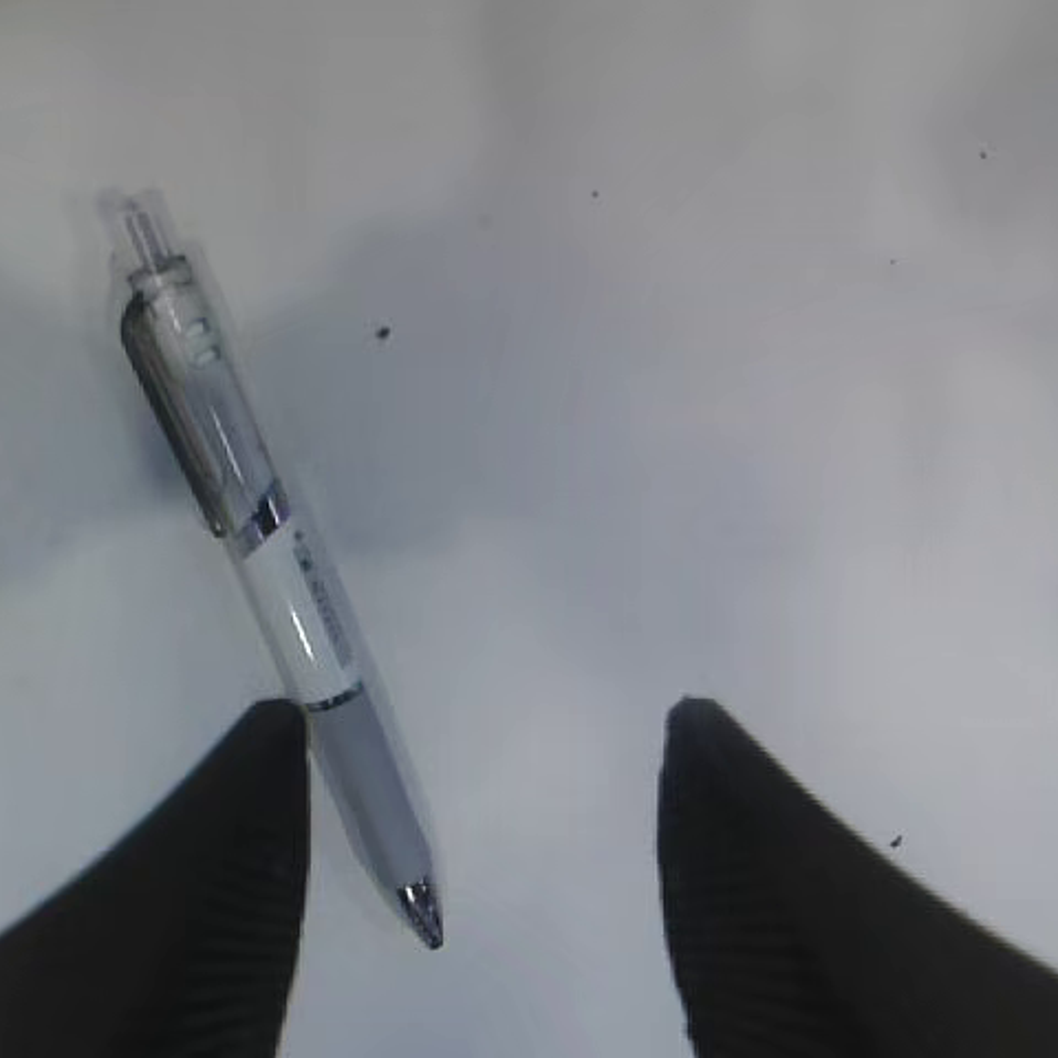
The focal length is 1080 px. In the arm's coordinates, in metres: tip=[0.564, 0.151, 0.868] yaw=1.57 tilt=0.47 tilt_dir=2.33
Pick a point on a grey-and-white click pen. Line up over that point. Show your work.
Grey-and-white click pen: pixel (278, 585)
Where the gripper would land: (327, 644)
Error right in the picture ≈ -0.009 m
Error up in the picture ≈ 0.011 m
Picture right, in the arm's axes = (cos(yaw), sin(yaw)) = (cos(1.57), sin(1.57)) = (0.001, 1.000)
Picture up, in the arm's axes = (-sin(yaw), cos(yaw)) = (-1.000, 0.001)
Move = error right * picture right + error up * picture up = -0.009 * (0.001, 1.000) + 0.011 * (-1.000, 0.001) = (-0.011, -0.009) m
Goal = tip + move = (0.564, 0.151) + (-0.011, -0.009) = (0.553, 0.142) m
Distance to move = sqrt((-0.011)^2 + (-0.009)^2) = 0.014 m
Lined up before the move (within 0.02 m)? 0.014 < 0.02, so yes
